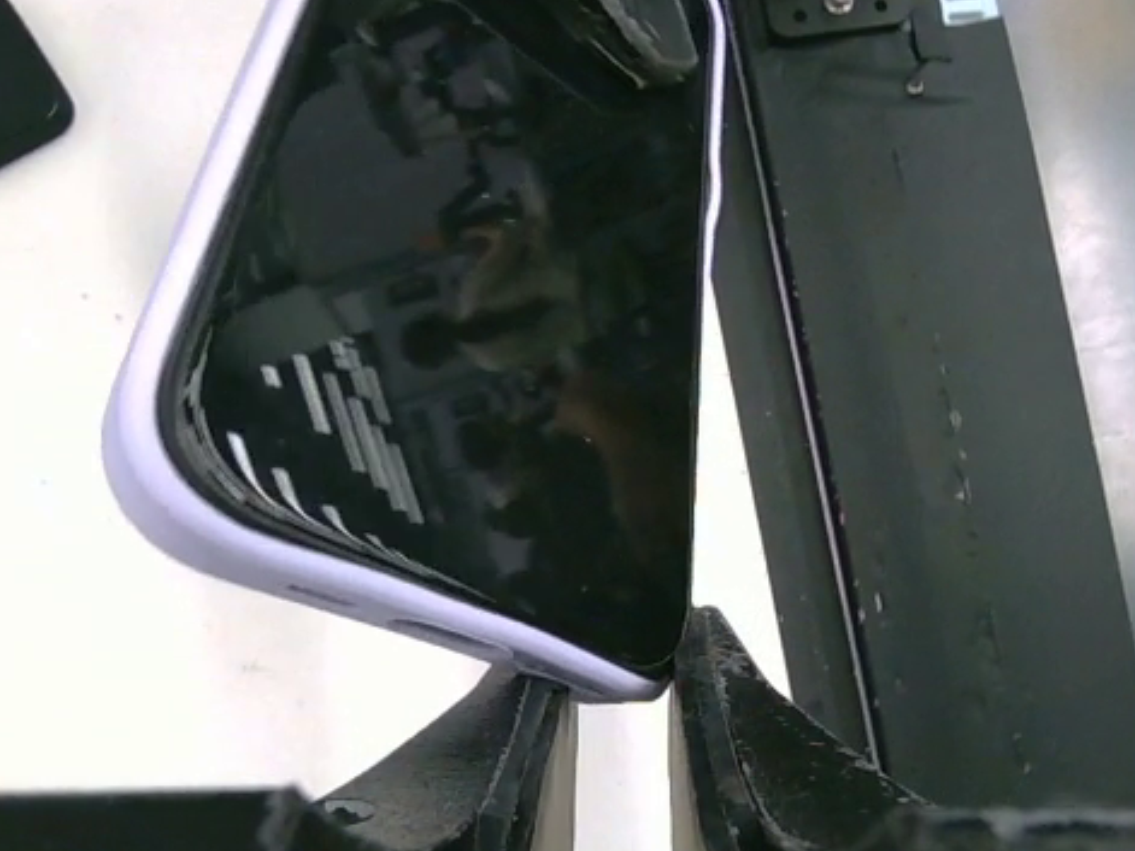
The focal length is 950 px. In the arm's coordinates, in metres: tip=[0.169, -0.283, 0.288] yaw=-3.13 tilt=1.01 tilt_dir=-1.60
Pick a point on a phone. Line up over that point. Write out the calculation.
Phone: at (447, 203)
Where the gripper would land: (633, 629)
Error right in the image ≈ -0.026 m
Error up in the image ≈ 0.054 m
Image right, in the arm's axes = (cos(yaw), sin(yaw)) = (cos(-3.13), sin(-3.13)) = (-1.000, -0.012)
Image up, in the arm's axes = (-sin(yaw), cos(yaw)) = (0.012, -1.000)
Move = error right × image right + error up × image up = -0.026 × (-1.000, -0.012) + 0.054 × (0.012, -1.000) = (0.027, -0.054) m
Goal = tip + move = (0.169, -0.283) + (0.027, -0.054) = (0.196, -0.337) m
Distance to move = √(0.027² + (-0.054)²) = 0.060 m
Lined up to begin with (within 0.02 m)? 0.060 ≥ 0.02, so no
